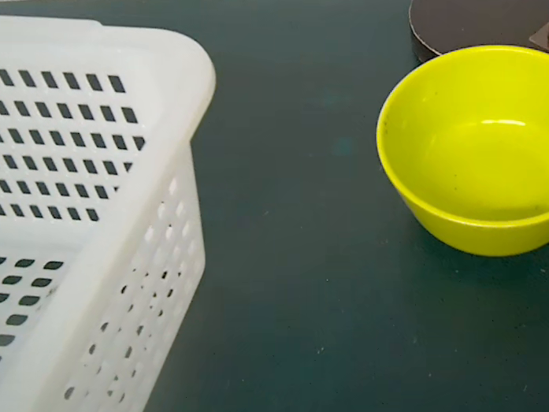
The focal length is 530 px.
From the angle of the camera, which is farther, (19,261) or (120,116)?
(19,261)

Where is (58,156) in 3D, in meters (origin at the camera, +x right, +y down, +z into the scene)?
(-0.101, -0.024, 0.310)

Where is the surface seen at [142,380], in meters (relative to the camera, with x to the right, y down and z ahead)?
(-0.050, 0.067, 0.247)

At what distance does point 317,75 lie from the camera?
0.384 metres

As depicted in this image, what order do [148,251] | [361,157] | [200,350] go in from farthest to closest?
[361,157]
[200,350]
[148,251]

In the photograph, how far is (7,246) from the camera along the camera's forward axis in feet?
1.140

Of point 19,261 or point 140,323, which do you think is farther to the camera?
point 19,261

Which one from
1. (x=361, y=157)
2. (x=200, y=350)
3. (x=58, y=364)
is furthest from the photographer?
(x=361, y=157)

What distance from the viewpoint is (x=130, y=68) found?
0.866 ft

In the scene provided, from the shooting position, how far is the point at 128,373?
0.759ft

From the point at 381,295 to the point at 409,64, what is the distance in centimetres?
17.7

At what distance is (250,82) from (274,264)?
0.151m

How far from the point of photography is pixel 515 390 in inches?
8.51

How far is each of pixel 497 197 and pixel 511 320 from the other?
0.218 feet

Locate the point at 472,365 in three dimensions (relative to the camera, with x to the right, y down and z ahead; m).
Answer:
(0.089, 0.068, 0.229)

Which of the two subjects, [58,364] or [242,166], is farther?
[242,166]

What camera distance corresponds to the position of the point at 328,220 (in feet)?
0.982

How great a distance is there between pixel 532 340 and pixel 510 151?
105mm

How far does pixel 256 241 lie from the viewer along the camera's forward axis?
0.305 metres

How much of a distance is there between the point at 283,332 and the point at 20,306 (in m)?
0.135

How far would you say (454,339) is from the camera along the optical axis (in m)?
0.238

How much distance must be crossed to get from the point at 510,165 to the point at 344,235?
10.0 centimetres

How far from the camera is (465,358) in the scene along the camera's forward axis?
232 millimetres
